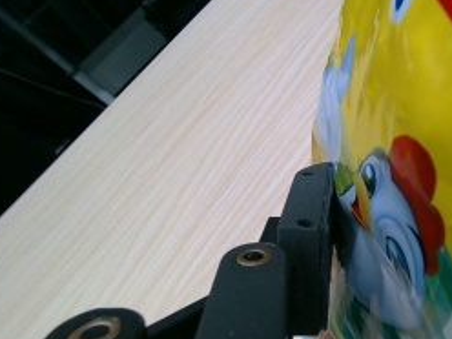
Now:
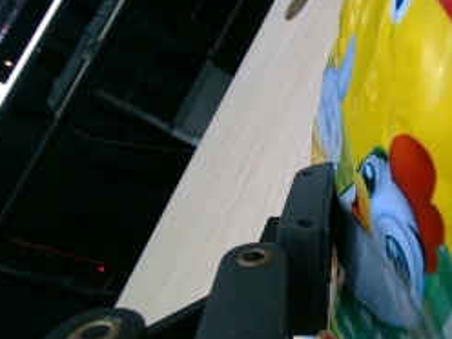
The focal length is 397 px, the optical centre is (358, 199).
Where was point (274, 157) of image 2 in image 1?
[215, 125]
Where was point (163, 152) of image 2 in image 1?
[58, 96]
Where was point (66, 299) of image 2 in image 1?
out of view
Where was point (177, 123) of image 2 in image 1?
[84, 68]
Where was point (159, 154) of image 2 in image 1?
[51, 96]
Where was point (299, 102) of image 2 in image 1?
[255, 76]
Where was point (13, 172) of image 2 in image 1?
out of view
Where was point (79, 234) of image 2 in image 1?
out of view
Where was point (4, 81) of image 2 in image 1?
out of view
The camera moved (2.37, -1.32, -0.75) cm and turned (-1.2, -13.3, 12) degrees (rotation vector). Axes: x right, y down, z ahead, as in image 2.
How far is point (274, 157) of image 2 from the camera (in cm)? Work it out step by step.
Match in image 1: (215, 125)
Lens distortion: small
Corrected for the turn = (215, 125) rotated by (1.2, 13.3, -12) degrees = (300, 141)
Parallax in x = 300 − 274 = 26 px
Pixels from centre = 300 − 358 = -58 px
Depth = (focal length × move right − pixels from centre × move ahead) / parallax = (397 × 2.37 − (-58) × (-0.75)) / 26 = (940.89 − 43.5) / 26 = 897.39 / 26 = 34.5 cm
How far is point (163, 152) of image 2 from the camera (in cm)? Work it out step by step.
Match in image 1: (58, 96)
Lens distortion: small
Corrected for the turn = (58, 96) rotated by (1.2, 13.3, -12) degrees = (169, 149)
Parallax in x = 169 − 163 = 6 px, too small to triangulate
Depth ≈ 186.2 cm
